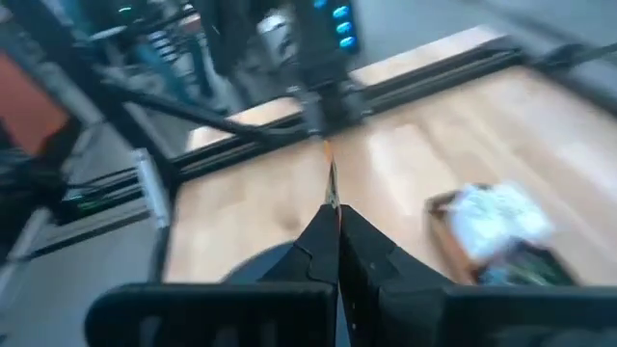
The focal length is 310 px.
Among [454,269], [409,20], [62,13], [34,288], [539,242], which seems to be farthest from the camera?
[409,20]

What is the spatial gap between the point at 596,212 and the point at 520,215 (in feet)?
0.440

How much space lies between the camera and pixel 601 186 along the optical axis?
385 millimetres

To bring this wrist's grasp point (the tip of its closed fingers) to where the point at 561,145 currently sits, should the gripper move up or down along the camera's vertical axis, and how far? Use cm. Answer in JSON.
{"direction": "up", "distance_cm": 5.7}

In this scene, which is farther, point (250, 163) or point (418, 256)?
point (250, 163)

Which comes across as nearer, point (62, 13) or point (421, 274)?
point (421, 274)

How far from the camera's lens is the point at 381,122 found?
59.6 cm

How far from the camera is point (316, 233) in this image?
0.272 feet

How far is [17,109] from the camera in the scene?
7.874 feet

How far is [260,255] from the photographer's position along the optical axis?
1.515ft

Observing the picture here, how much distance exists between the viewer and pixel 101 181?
72.1cm

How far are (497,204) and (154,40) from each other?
6.602 ft

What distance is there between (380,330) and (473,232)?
309mm

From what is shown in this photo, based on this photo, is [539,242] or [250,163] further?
[250,163]

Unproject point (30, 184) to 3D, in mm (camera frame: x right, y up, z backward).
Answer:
(-528, -24, -589)

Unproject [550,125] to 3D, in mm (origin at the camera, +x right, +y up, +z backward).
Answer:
(367, 70, -471)

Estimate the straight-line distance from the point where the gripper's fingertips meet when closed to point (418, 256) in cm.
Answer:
32.4

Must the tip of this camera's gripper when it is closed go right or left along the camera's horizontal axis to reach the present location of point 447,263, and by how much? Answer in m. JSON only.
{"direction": "right", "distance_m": 0.149}

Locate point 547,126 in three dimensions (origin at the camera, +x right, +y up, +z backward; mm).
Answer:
(362, 69, -472)

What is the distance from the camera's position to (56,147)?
2617 mm

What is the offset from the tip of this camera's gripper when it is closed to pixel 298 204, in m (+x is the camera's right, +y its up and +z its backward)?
(-0.027, -0.035, -0.405)

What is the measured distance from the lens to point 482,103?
1.800 feet

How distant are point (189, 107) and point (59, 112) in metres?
3.083

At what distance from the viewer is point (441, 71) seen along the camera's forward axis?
2.041 ft

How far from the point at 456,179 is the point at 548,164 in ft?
0.392

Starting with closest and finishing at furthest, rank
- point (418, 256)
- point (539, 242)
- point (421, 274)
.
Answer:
point (421, 274)
point (539, 242)
point (418, 256)

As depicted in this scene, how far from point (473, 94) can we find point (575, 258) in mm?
331
